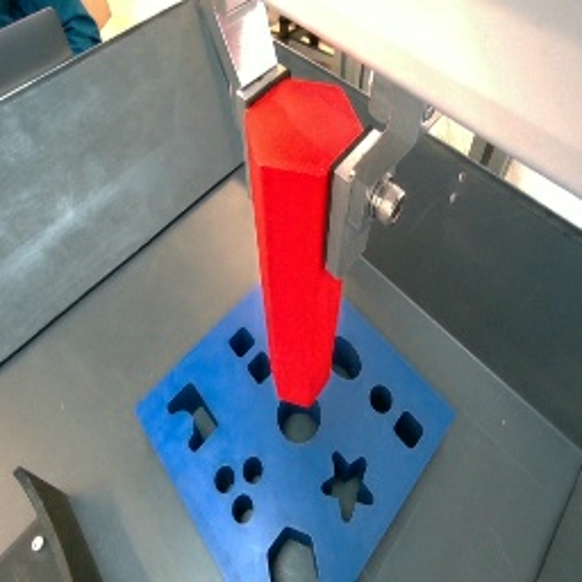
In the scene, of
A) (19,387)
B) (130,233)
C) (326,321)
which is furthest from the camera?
(130,233)

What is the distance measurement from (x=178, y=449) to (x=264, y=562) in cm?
11.1

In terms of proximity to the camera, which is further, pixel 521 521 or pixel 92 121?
pixel 92 121

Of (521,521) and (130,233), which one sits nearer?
(521,521)

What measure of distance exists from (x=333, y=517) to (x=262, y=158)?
0.265m

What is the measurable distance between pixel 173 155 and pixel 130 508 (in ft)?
1.207

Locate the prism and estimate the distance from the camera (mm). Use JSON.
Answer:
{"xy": [296, 273], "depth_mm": 144}

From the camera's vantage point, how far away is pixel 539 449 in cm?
37.0

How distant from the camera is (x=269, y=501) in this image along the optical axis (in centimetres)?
31.3

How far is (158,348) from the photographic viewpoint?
444mm

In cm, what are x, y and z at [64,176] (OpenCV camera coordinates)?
(-29.4, -11.5, 47.1)

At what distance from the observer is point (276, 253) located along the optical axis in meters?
0.139

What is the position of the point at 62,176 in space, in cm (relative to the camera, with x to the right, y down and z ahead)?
(-29.7, -11.5, 47.0)

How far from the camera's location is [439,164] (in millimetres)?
343

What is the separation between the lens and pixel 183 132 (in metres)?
0.545

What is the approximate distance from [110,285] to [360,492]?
382 millimetres

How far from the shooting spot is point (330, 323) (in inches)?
7.03

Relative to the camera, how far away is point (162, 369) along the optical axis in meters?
0.430
